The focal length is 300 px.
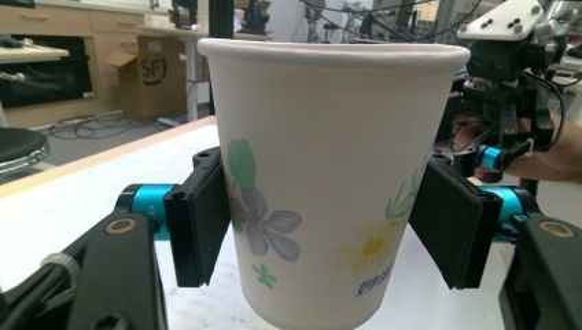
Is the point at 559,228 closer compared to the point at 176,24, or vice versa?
the point at 559,228

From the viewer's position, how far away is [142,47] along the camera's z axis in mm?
2197

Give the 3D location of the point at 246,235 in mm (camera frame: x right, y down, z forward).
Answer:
(-12, 19, 78)

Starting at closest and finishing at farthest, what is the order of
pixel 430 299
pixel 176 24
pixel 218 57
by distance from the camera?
pixel 218 57
pixel 430 299
pixel 176 24

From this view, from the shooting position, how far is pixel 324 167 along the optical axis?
0.059 metres

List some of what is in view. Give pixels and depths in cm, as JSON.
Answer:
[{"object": "cup", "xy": [323, 171], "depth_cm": 5.9}]

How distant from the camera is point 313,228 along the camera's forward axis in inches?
2.60

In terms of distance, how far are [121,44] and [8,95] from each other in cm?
87.5

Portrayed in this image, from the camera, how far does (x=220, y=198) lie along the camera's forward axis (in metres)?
0.082

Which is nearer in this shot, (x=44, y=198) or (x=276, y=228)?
(x=276, y=228)

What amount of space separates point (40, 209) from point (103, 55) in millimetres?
2611

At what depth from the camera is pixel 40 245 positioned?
265mm

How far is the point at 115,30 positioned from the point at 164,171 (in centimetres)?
261.8

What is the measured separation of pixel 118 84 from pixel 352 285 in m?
2.998

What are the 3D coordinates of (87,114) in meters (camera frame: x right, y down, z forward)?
(-1.672, -0.409, 2.424)

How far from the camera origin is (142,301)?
46mm

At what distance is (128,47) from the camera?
2.531 m

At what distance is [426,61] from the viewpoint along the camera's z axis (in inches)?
2.05
